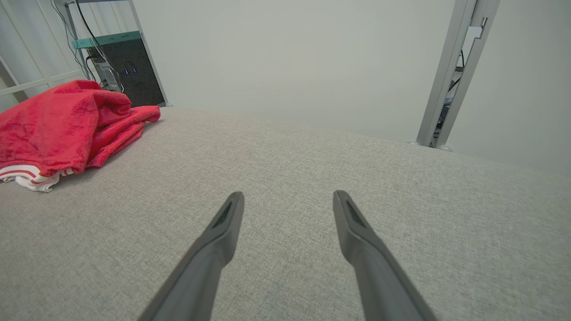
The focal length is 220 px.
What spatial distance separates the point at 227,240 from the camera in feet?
0.264

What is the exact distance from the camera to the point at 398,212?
7.19 inches

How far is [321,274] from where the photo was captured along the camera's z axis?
142 mm

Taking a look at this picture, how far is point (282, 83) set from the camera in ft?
2.029

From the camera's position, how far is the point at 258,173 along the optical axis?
24.8 cm

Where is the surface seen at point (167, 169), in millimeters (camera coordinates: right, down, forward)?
(-147, 13, 276)

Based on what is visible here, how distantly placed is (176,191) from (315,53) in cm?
46.1

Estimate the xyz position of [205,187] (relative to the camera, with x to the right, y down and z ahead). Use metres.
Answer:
(-0.083, 0.030, 0.234)

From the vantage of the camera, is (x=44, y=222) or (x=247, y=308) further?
(x=44, y=222)

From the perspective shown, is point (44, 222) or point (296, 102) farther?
point (296, 102)

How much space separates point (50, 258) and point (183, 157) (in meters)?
0.164

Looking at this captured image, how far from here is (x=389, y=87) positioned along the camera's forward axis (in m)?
0.490

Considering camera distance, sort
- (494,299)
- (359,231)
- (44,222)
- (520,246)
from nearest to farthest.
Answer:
(359,231), (494,299), (520,246), (44,222)

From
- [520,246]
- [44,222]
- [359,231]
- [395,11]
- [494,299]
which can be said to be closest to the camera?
[359,231]

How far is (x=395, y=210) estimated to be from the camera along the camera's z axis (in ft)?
0.608

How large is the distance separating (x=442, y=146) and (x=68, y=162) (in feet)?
2.205

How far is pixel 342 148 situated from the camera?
11.20 inches

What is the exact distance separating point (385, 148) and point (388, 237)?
14.5cm

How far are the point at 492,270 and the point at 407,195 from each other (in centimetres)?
7.8

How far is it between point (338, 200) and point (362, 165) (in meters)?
0.163

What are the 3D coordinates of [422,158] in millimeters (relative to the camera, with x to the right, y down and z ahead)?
(162, 0, 253)

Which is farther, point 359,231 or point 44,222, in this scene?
point 44,222

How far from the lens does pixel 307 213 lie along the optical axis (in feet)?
0.616
